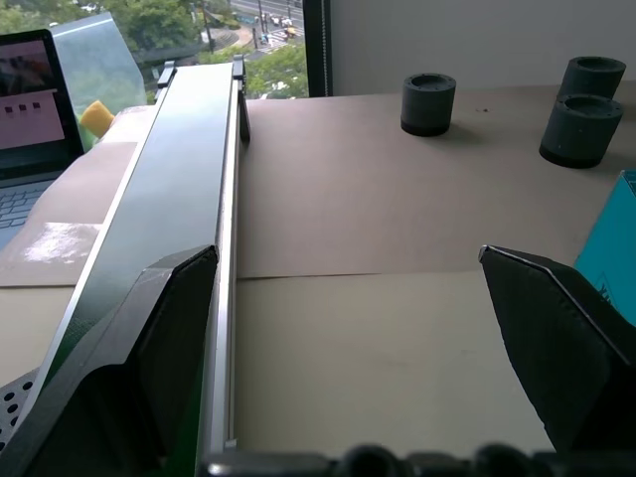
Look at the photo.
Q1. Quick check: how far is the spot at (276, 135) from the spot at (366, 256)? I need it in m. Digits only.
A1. 0.245

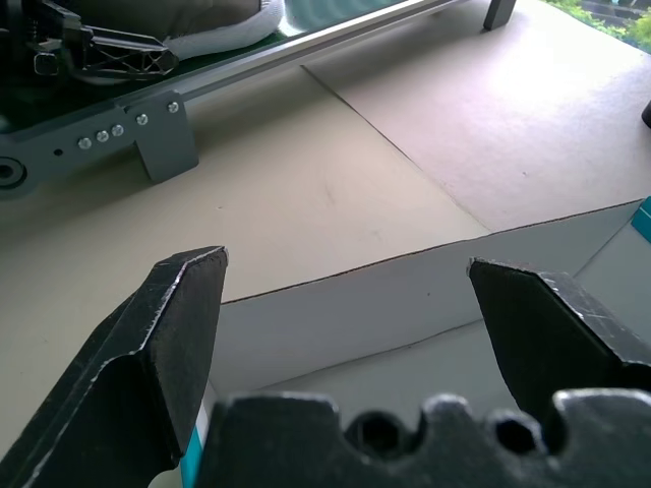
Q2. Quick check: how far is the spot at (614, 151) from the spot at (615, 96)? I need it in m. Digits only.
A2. 0.102

